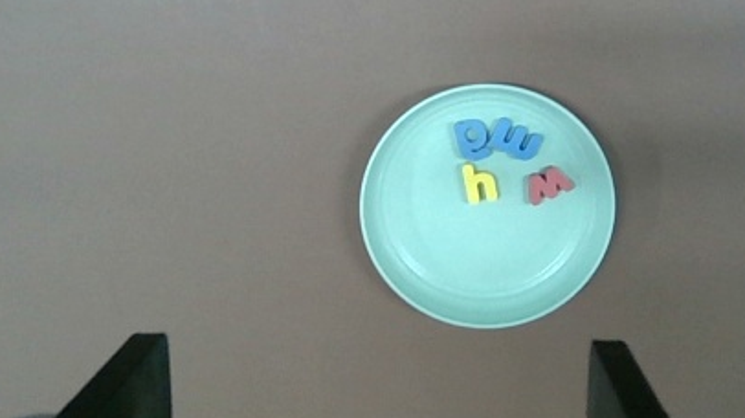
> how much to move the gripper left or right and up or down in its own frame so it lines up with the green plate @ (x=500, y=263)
7.1 cm right, 10.4 cm down
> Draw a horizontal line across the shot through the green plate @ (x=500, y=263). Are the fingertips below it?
yes
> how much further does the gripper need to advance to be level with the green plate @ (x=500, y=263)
41.7 cm
